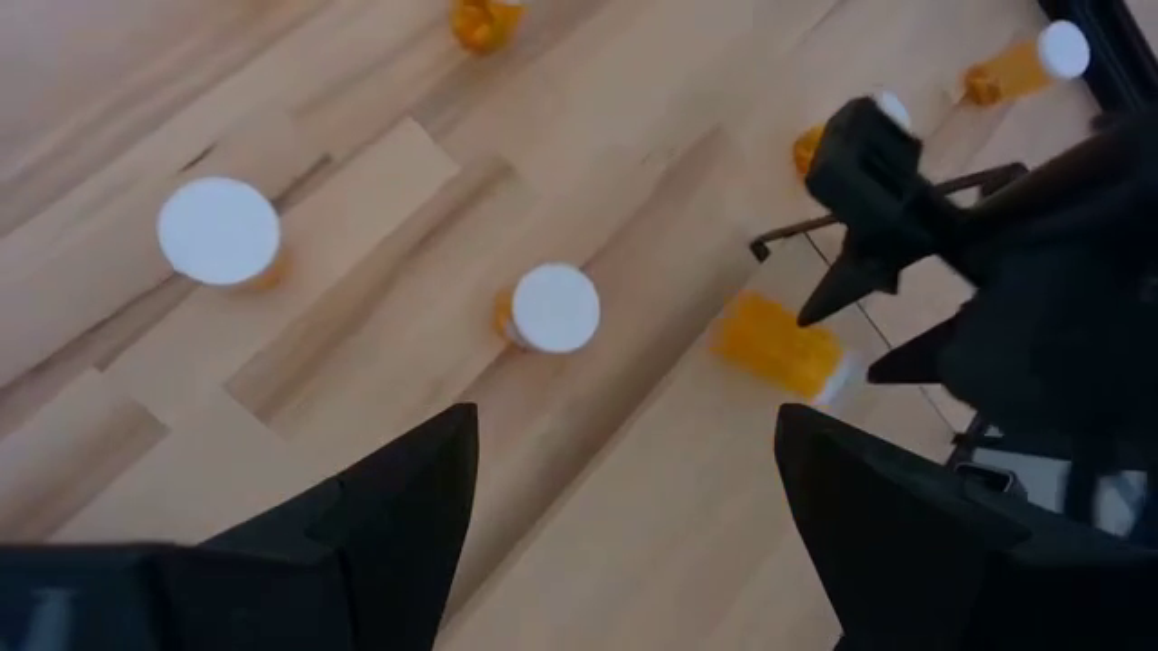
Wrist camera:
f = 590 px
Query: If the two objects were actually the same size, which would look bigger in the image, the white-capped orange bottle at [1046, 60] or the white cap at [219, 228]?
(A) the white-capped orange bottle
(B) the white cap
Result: (B) the white cap
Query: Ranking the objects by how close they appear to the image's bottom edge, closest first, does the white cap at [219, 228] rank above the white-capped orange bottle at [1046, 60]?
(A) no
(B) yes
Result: (B) yes
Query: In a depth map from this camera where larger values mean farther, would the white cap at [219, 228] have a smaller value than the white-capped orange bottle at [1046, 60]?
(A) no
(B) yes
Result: (B) yes
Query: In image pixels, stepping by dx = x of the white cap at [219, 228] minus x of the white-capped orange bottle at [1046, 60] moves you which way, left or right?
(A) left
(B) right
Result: (A) left
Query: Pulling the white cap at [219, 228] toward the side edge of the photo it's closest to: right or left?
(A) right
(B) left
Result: (B) left
